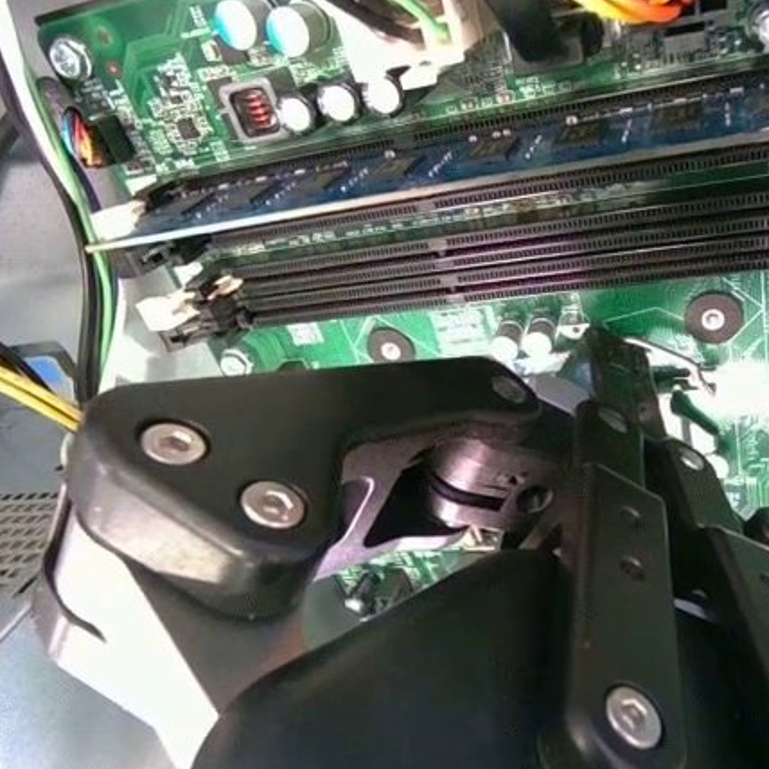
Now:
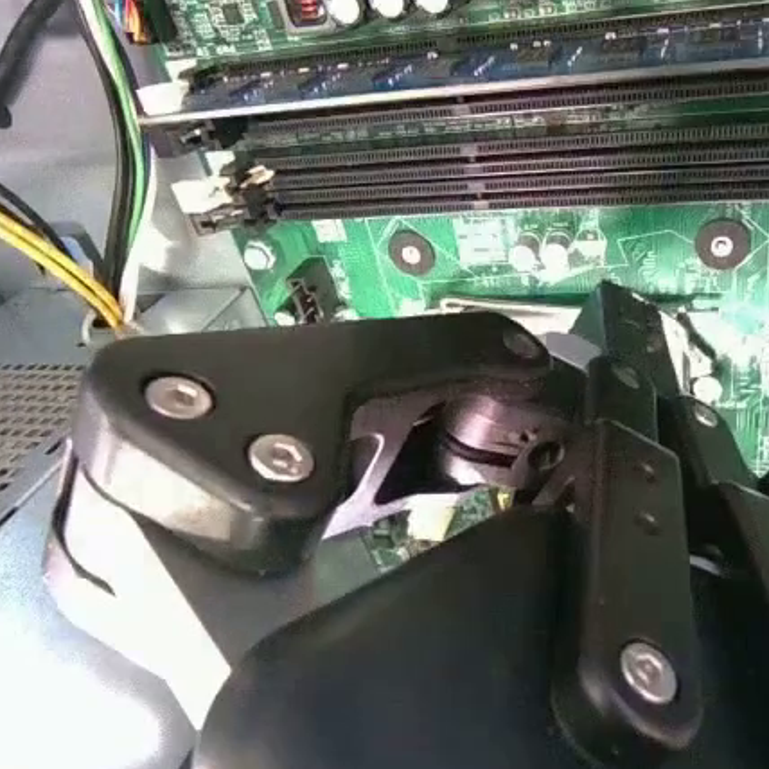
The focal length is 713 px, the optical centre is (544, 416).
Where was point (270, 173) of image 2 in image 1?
[238, 282]
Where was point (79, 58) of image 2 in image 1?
[41, 183]
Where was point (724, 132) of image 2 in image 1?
[703, 206]
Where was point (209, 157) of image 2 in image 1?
[176, 270]
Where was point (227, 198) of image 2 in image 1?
[194, 312]
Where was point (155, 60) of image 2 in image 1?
[115, 179]
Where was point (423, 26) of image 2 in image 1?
[379, 124]
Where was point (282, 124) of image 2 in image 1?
[246, 233]
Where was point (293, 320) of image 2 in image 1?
hidden
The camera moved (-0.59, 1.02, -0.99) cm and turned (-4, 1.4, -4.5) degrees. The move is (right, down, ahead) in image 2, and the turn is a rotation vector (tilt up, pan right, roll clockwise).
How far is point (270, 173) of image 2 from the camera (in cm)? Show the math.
In image 1: (238, 282)
Lens distortion: small
Corrected for the turn = (238, 282) rotated by (4, -1.4, 4.5) degrees = (226, 203)
Disparity in x = 226 - 270 = -44 px
Pixels from centre = 226 - 544 = -318 px
Depth = (focal length * move right - pixels from centre * move ahead) / disparity = (713 * (-0.59) - (-318) * (-0.99)) / (-44) = (-420.67 - 314.82) / (-44) = -735.49 / (-44) = 16.7 cm
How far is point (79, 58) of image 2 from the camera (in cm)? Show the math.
In image 1: (41, 183)
Lens distortion: small
Corrected for the turn = (41, 183) rotated by (4, -1.4, 4.5) degrees = (23, 80)
Disparity in x = 23 - 79 = -56 px
Pixels from centre = 23 - 544 = -521 px
Depth = (focal length * move right - pixels from centre * move ahead) / disparity = (713 * (-0.59) - (-521) * (-0.99)) / (-56) = (-420.67 - 515.79) / (-56) = -936.46 / (-56) = 16.7 cm
